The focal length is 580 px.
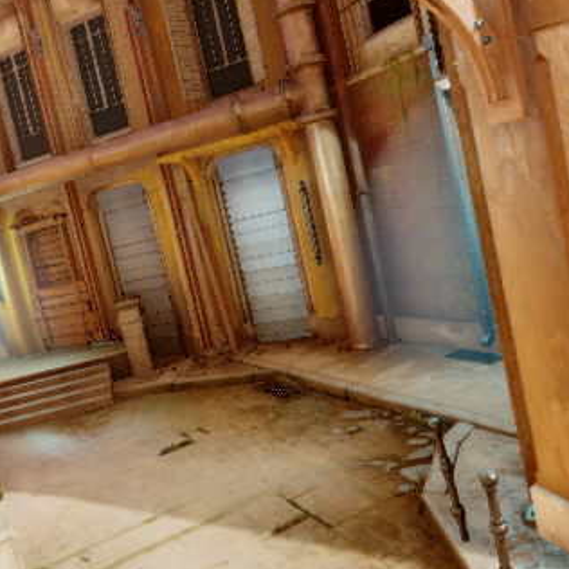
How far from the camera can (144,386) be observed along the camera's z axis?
35.6ft

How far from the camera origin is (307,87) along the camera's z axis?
31.8ft

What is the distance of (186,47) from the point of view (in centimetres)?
1129

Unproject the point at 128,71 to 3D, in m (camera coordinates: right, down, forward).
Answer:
(-3.32, -4.51, 11.61)

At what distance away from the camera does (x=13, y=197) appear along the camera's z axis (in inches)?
507

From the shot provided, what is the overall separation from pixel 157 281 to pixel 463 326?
639cm

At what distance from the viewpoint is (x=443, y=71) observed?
320 inches

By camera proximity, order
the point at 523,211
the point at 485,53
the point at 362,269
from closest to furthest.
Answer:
the point at 485,53, the point at 523,211, the point at 362,269

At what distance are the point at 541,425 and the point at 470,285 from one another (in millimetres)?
4598

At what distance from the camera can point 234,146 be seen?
37.0 ft

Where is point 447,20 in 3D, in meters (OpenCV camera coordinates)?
(1.00, -1.70, 3.93)

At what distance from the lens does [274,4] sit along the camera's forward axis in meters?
10.6

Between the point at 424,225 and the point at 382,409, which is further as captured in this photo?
the point at 424,225

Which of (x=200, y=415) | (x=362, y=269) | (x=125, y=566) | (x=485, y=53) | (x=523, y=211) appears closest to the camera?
(x=485, y=53)

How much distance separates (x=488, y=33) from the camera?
3953 millimetres

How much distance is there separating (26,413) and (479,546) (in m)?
8.53

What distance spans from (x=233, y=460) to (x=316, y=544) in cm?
219

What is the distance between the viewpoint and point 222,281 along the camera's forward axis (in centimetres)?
1201

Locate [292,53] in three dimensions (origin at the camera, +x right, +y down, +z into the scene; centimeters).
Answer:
(6, -386, 967)

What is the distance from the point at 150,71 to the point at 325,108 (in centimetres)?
397

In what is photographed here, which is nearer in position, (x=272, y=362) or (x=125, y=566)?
(x=125, y=566)

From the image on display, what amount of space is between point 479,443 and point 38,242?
422 inches

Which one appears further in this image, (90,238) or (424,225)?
(90,238)
